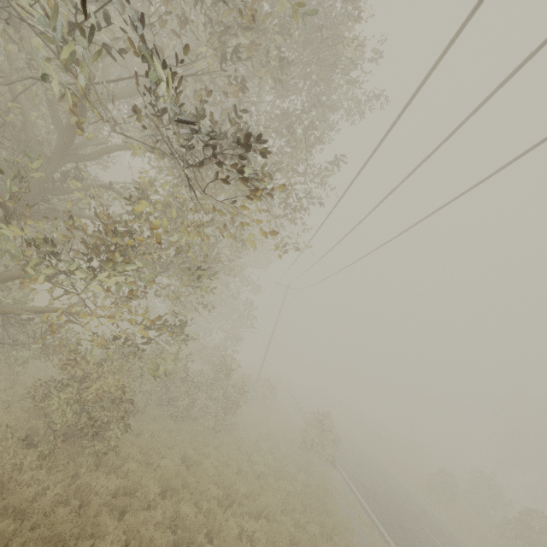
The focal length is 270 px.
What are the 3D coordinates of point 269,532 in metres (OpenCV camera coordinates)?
(-0.12, 8.31, 8.77)

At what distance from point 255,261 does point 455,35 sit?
2065cm

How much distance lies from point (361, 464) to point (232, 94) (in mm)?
25405

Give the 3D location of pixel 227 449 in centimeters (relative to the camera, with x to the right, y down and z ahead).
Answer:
(-216, 830, 1293)

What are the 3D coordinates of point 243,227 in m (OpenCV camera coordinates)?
(-0.37, -0.56, 3.33)

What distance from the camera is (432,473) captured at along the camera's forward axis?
24.8 meters

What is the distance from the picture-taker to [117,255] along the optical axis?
4.60 meters

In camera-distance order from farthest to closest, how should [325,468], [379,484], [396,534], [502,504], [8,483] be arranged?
[502,504] → [379,484] → [325,468] → [396,534] → [8,483]

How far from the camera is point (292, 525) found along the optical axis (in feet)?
32.4

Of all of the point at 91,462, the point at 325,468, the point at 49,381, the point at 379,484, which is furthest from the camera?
the point at 379,484

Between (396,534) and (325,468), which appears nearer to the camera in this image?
(396,534)

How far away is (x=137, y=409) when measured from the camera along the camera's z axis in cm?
1116

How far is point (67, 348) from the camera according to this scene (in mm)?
8836

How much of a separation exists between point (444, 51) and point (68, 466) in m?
12.5

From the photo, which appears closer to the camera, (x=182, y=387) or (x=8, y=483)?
(x=8, y=483)

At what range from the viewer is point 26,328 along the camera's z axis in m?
8.76

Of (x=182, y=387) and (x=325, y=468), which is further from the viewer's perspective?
(x=325, y=468)

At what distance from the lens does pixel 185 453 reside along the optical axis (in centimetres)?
1090

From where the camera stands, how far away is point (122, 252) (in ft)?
14.9

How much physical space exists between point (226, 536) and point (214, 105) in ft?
39.0

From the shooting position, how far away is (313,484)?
43.9 feet
